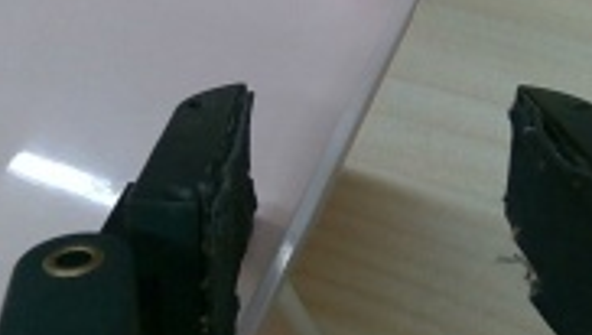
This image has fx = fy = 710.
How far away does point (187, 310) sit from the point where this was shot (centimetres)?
About 7.6 cm.

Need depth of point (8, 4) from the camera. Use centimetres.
Roughly 17.1 cm.

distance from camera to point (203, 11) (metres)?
Roughly 0.162 m from the viewpoint.

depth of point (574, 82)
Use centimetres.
Depth: 21.0 cm.

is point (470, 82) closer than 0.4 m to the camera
yes

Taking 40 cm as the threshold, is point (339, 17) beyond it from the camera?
no

